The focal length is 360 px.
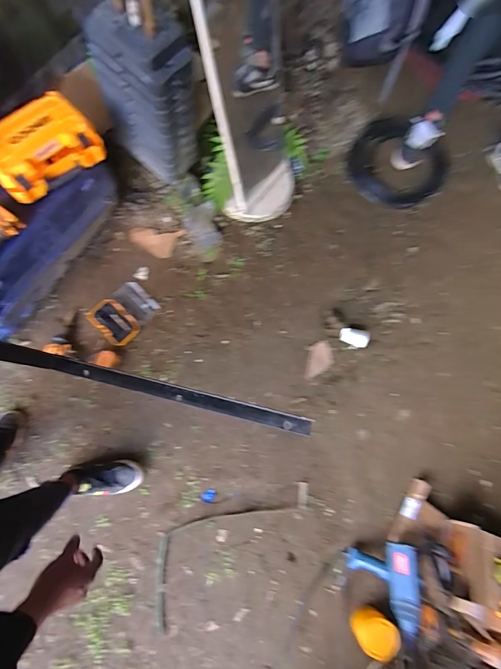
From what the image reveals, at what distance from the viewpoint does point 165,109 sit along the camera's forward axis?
1100 millimetres

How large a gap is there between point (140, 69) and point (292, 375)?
1.058m

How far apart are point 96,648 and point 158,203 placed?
1552 millimetres

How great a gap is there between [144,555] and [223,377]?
2.123 feet

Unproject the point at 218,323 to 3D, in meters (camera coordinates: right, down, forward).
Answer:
(-0.126, -0.038, 1.389)

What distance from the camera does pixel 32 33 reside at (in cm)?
138.3

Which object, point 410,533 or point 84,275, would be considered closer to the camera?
point 410,533

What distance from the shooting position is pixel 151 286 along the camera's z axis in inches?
54.73

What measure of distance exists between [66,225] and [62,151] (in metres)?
0.235

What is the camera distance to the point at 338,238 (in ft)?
4.902

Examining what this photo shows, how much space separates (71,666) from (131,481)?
55.3cm

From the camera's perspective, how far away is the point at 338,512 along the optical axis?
123.5 cm

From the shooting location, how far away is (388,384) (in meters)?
1.362

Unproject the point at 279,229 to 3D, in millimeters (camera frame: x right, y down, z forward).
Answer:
(115, -421, 1478)

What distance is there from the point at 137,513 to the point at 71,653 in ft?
1.394

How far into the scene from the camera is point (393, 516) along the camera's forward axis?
1.230m

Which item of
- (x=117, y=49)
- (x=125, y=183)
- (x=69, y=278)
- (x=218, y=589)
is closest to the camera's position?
(x=117, y=49)

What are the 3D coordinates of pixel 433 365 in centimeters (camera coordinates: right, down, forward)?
(69.0, 12.0, 138.0)

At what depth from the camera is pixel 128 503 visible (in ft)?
3.900

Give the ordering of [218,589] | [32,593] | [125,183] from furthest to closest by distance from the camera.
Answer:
[125,183]
[218,589]
[32,593]

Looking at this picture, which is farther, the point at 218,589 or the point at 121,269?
the point at 121,269

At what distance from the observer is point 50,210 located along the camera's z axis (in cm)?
119.7

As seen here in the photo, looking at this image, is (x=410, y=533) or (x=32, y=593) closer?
(x=32, y=593)
